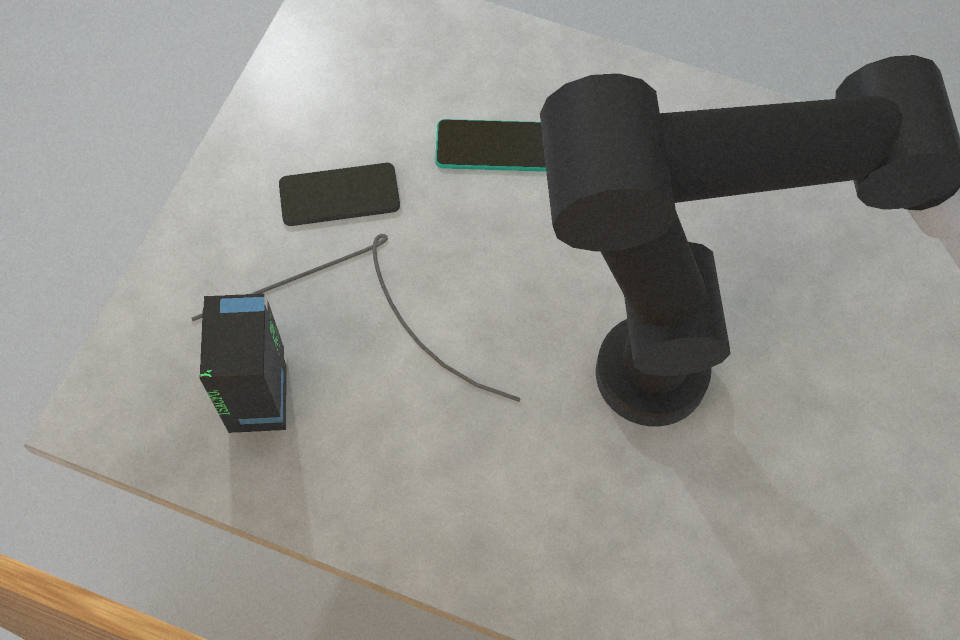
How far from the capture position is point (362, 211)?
1.474m

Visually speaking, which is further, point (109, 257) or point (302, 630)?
point (109, 257)

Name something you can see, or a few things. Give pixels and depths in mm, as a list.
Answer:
- phone [489, 145]: 1517 mm

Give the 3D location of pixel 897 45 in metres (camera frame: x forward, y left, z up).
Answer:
(2.460, -0.860, 0.566)

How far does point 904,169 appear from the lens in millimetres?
1082

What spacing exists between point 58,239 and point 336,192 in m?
0.982

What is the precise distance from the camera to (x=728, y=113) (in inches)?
39.47

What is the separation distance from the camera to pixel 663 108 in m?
1.553

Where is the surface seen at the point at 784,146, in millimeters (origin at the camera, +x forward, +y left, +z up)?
(1010, -258, 147)

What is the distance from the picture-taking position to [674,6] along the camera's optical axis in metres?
2.498

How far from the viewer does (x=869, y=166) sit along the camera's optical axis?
1074mm

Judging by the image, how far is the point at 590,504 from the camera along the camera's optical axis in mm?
1326

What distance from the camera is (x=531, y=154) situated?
1.512 metres

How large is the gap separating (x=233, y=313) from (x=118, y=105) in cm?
130.0

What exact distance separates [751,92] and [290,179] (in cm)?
61.0

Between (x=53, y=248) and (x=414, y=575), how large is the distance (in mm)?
1267

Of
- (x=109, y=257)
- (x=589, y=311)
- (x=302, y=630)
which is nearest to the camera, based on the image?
(x=589, y=311)

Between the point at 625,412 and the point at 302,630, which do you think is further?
the point at 302,630
